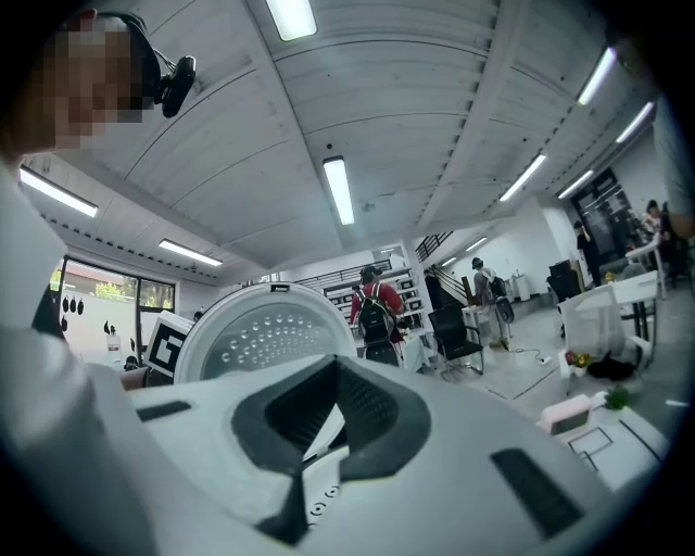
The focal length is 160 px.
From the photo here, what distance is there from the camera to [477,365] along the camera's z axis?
5.975ft

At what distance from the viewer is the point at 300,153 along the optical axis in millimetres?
1309

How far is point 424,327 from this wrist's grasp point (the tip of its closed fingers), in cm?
359.7

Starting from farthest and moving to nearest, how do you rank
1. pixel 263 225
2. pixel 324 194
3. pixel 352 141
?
pixel 263 225
pixel 324 194
pixel 352 141

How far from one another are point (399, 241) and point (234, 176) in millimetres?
3326

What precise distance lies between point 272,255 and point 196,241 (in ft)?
5.345

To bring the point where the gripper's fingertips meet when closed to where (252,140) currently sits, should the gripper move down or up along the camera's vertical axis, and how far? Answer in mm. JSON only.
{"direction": "up", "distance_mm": 1339}

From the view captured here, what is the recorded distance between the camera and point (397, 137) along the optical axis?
4.671 feet

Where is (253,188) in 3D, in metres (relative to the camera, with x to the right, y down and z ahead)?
(-1.036, -1.087, 1.744)

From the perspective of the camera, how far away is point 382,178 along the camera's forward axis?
2040 mm

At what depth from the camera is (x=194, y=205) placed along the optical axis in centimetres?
164.7

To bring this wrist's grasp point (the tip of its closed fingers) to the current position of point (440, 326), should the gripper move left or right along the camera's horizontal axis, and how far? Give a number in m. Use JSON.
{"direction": "right", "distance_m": 1.478}

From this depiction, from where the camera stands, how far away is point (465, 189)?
237.6 centimetres

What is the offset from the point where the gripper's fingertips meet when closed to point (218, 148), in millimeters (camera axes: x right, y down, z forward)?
(-1133, -1285, 1008)

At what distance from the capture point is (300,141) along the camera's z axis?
1169 millimetres

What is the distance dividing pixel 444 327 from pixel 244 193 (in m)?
3.243

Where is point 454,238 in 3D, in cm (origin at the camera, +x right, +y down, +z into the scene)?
(356.4, -118.3, 435.2)

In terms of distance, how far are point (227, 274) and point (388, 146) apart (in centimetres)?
465.1

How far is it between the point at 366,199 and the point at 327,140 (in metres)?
1.200

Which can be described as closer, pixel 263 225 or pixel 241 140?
pixel 241 140

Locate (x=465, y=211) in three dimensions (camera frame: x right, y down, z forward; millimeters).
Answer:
(2957, -1530, 3110)

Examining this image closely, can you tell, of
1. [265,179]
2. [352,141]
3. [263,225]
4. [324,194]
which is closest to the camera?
[352,141]

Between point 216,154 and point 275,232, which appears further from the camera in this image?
point 275,232

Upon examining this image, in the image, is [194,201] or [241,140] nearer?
[241,140]

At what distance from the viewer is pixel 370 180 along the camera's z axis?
2.057 metres

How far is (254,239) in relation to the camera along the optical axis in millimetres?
2831

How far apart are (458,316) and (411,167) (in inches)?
88.74
